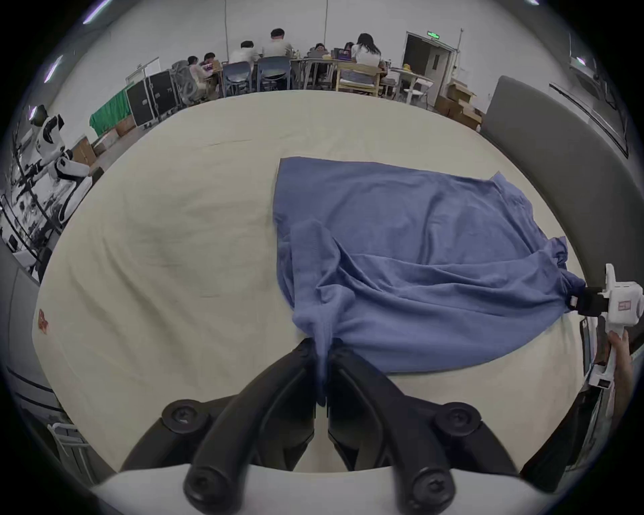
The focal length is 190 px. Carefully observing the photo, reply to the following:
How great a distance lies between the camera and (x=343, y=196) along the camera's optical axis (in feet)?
0.819

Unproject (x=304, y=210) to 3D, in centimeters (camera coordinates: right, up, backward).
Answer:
(-2.3, 6.2, -24.2)

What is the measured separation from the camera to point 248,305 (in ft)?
0.582

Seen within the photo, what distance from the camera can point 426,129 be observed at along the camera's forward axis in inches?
20.92

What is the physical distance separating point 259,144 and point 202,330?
1.235 ft

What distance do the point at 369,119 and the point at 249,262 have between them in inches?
23.23

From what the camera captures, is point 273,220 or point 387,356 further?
point 273,220

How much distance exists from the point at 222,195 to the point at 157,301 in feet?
0.580

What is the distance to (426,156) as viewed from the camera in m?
0.380

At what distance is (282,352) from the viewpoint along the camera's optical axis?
0.512ft

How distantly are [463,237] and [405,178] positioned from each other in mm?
138

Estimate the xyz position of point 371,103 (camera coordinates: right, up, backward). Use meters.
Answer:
(0.233, 0.744, -0.697)

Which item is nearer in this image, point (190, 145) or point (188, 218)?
point (188, 218)

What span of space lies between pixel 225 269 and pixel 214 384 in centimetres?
12.0

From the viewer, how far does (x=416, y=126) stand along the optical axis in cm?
53.3

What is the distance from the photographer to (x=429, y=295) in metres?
0.179

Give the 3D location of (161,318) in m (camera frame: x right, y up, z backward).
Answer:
(-0.178, -0.067, -0.155)

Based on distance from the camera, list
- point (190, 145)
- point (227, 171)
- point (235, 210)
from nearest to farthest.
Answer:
point (235, 210) → point (227, 171) → point (190, 145)

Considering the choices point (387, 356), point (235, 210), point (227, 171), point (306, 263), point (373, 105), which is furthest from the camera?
point (373, 105)

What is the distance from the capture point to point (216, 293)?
178 millimetres

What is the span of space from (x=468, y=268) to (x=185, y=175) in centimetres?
50.0

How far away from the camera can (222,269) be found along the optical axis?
0.193 meters

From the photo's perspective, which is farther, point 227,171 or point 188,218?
point 227,171
